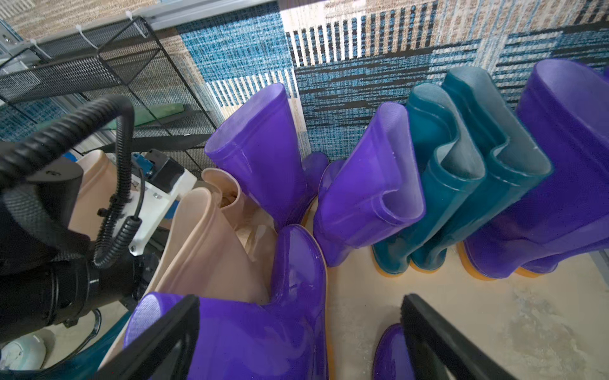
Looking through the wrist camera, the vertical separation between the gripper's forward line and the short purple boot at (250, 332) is 4.8 in down.
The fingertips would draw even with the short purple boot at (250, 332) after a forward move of 2.5 in.
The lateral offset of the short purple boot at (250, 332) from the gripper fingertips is 2.0 in to the left.
